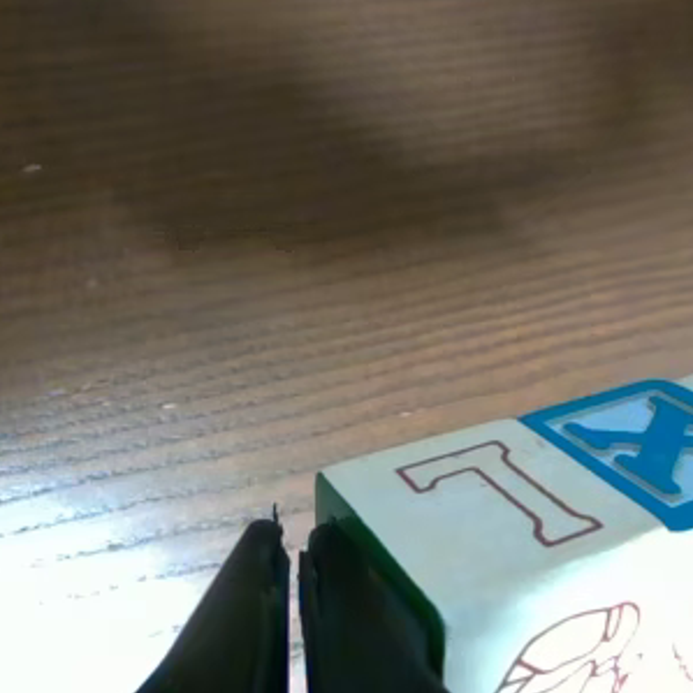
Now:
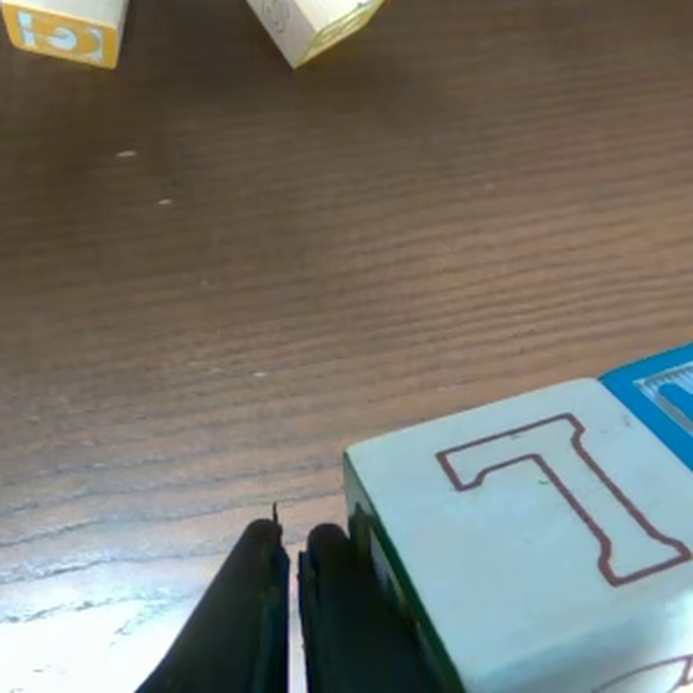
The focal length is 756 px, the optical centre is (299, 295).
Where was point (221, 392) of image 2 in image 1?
[115, 433]
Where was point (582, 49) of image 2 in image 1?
out of view
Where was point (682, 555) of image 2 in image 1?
on the gripper
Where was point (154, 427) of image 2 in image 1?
[21, 485]
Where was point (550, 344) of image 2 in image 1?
[539, 353]
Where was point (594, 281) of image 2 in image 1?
[595, 273]
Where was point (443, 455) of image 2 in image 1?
on the gripper
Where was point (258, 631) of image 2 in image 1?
on the gripper
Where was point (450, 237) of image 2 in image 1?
[425, 218]
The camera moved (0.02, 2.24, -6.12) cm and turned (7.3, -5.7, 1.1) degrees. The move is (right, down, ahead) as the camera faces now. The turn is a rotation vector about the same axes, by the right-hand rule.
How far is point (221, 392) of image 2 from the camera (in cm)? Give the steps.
Same point in image 1: (115, 433)
Lens distortion: small
Corrected for the turn = (115, 433) rotated by (-7.3, 5.7, -1.1) degrees = (192, 535)
Parallax in y = 535 − 392 = 143 px
Pixels from centre = 535 − 295 = 240 px
Depth = (focal length × move down − pixels from centre × move ahead) / parallax = (756 × 2.24 − 240 × (-6.12)) / 143 = (1693.44 − (-1468.8)) / 143 = 3162.24 / 143 = 22.1 cm
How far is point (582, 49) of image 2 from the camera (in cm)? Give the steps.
Same point in image 1: out of view, so can't triangulate
Depth ≈ 26.2 cm
